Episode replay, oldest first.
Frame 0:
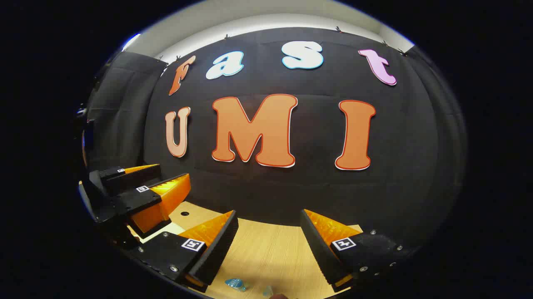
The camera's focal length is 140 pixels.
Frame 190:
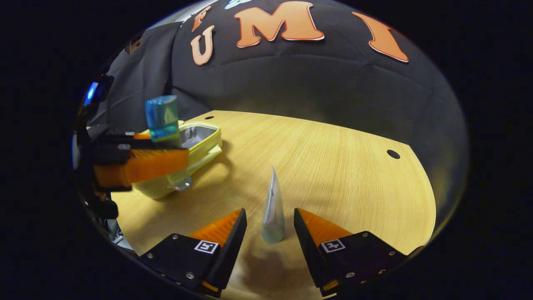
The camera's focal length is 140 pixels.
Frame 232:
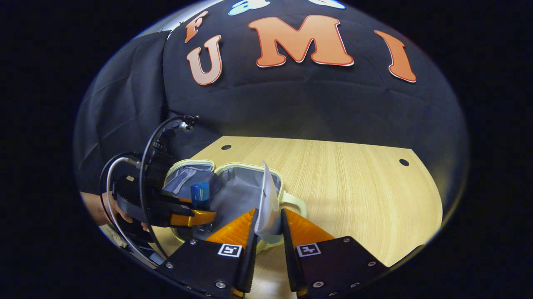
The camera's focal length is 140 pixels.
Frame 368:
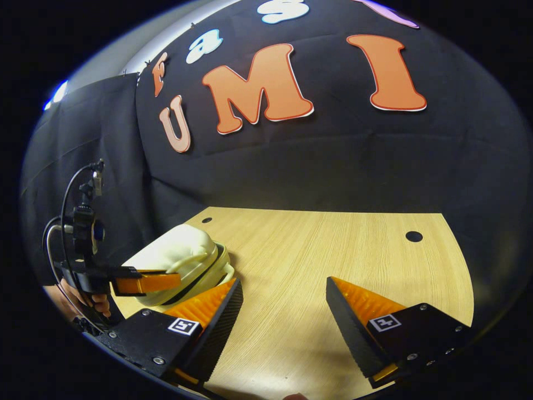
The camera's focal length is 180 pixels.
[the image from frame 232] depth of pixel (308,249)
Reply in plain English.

5.9 centimeters.

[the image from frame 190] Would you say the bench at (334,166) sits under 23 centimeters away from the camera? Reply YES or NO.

NO

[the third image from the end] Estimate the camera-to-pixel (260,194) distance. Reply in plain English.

I'd estimate 24.1 centimeters.

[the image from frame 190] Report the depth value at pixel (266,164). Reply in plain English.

31.3 centimeters or so.

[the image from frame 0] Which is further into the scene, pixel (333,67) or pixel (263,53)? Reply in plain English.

pixel (263,53)

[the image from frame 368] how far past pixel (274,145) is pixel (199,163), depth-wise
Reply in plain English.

It's 20.5 centimeters deeper.

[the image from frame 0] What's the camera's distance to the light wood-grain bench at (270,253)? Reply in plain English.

It's roughly 37.9 centimeters from the lens.

